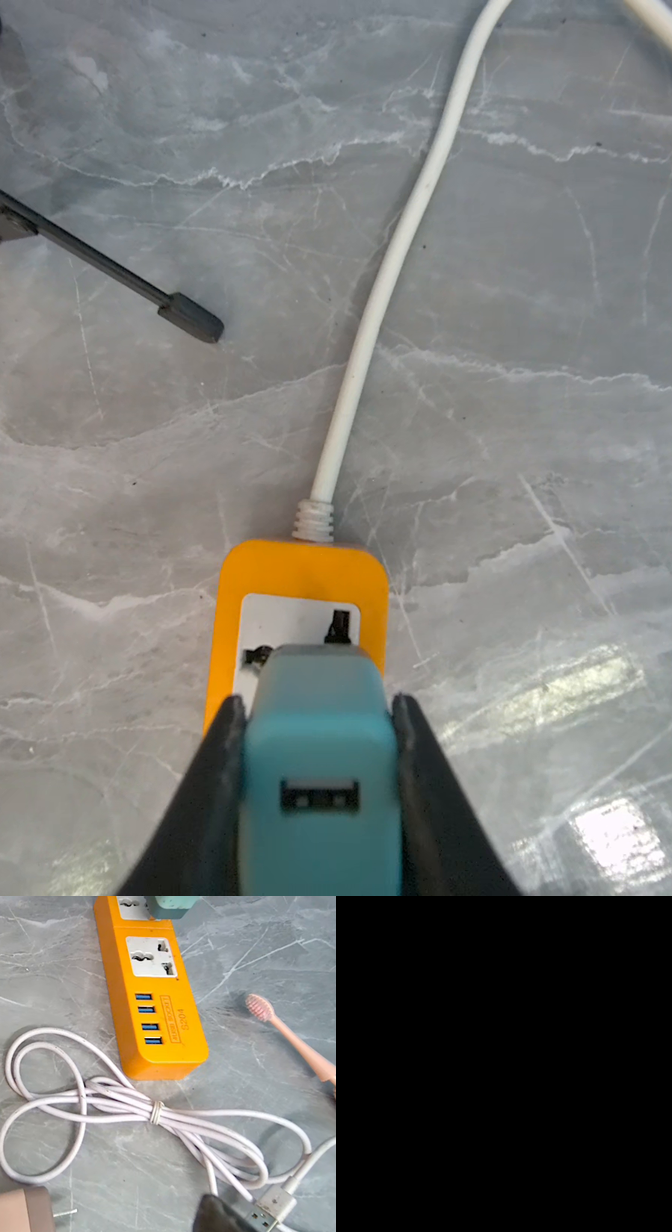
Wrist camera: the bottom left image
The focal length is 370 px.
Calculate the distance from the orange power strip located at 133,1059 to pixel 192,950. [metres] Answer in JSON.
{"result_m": 0.131}
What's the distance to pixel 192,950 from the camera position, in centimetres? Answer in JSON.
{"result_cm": 34.9}
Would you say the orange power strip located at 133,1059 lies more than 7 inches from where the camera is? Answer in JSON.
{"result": true}
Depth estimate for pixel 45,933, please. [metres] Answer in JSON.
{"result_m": 0.292}
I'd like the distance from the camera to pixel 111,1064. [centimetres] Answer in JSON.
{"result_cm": 27.0}
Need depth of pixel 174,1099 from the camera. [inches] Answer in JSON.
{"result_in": 11.5}
